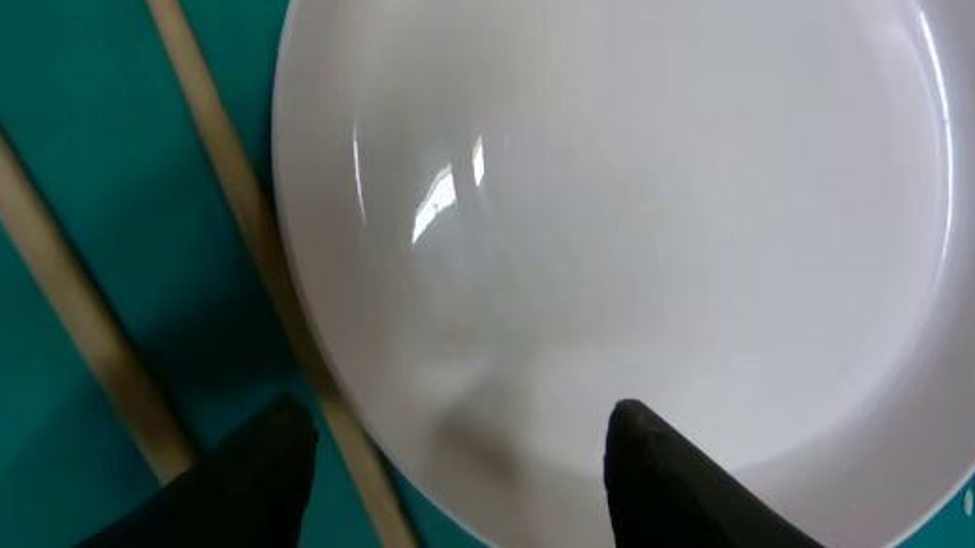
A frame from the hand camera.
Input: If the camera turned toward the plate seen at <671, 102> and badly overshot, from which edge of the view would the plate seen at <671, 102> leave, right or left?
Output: Left
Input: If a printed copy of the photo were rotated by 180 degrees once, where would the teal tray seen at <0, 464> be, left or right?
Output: Right
